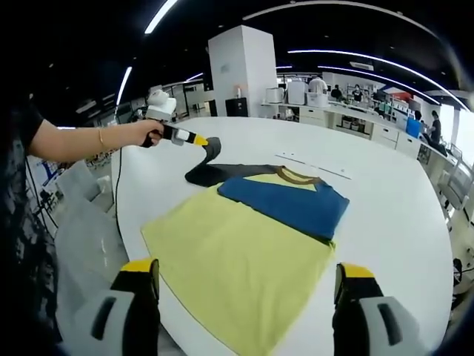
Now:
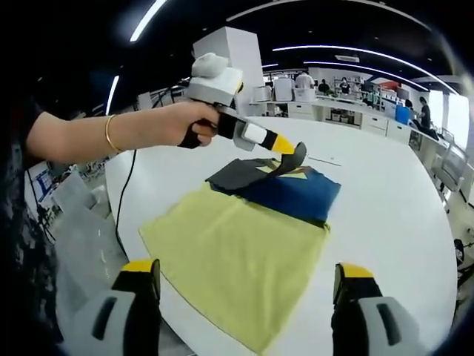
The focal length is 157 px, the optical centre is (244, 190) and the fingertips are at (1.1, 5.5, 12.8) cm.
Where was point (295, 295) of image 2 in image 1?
[294, 312]
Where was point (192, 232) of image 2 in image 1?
[194, 237]
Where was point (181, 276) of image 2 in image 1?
[180, 282]
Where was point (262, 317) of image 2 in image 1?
[259, 332]
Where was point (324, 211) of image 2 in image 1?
[330, 227]
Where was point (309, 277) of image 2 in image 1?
[310, 294]
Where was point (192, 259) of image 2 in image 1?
[193, 265]
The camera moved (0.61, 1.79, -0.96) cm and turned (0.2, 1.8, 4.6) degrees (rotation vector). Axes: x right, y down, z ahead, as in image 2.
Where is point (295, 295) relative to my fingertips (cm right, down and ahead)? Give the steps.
Match in image 1: (294, 312)
Lens distortion: too large to triangulate
Depth ~ 17.4 cm
Right of the camera ~ 7.0 cm
Down from the camera ~ 14.7 cm
From the fingertips = (right, down, depth) - fingertips = (7.0, 14.7, 17.4) - (1.1, 5.5, 12.8) = (5.9, 9.2, 4.6) cm
Between the fingers? no
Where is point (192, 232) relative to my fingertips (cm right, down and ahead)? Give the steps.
Match in image 1: (194, 237)
Lens distortion: too large to triangulate
Depth ~ 29.8 cm
Right of the camera ~ -10.7 cm
Down from the camera ~ 8.6 cm
From the fingertips = (right, down, depth) - fingertips = (-10.7, 8.6, 29.8) - (1.1, 5.5, 12.8) = (-11.8, 3.1, 17.0) cm
Between the fingers? no
